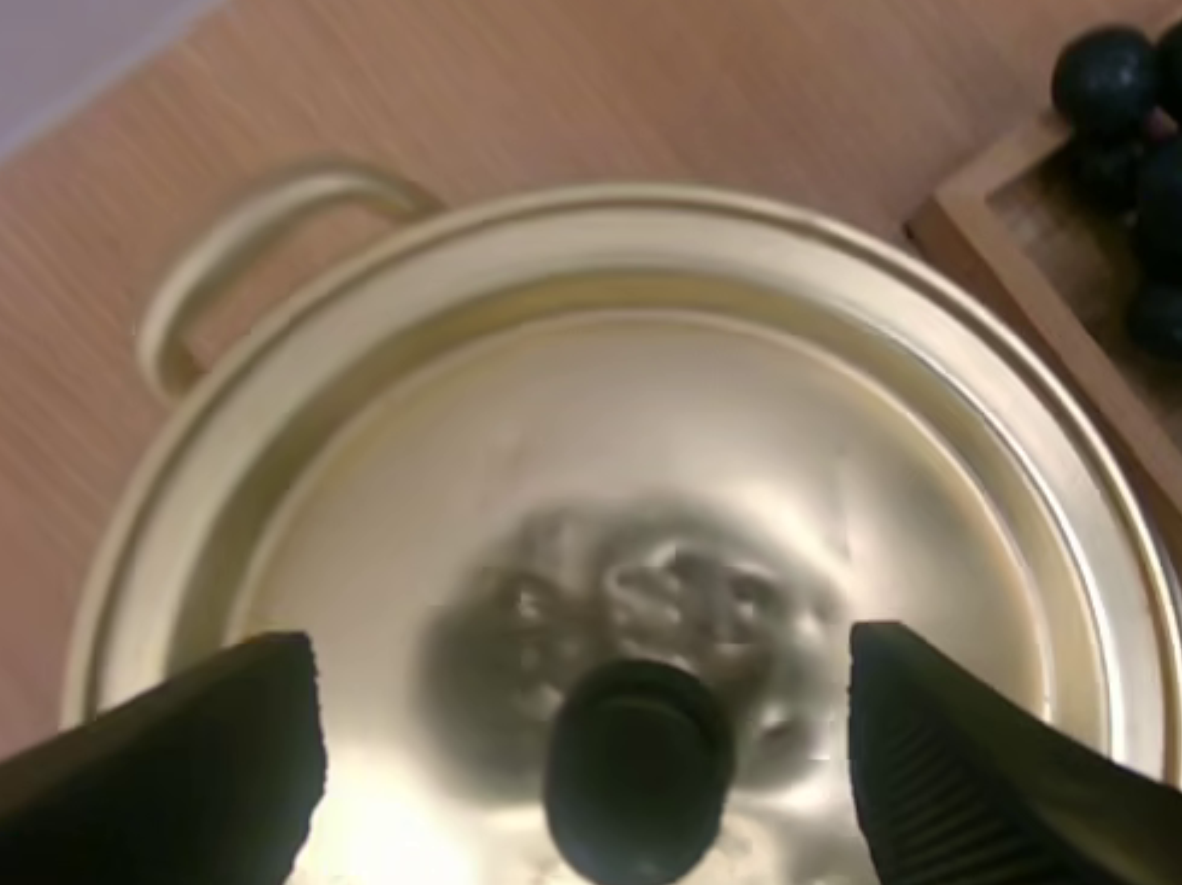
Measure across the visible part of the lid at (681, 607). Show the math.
True span ≈ 16.8 cm
Edge pixels: (85, 607), (1178, 607)
Span in the image = 1178 − 85 = 1093 px
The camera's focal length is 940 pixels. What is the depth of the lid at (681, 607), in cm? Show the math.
Distance = focal length × true span / span in the image = 940 × 16.8 / 1093 = 14.4 cm
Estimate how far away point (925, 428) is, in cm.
15.0
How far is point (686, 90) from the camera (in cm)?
22.8
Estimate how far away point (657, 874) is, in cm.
12.2
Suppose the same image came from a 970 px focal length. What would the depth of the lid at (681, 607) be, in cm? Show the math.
Distance = focal length × true span / span in the image = 970 × 16.8 / 1093 = 14.9 cm
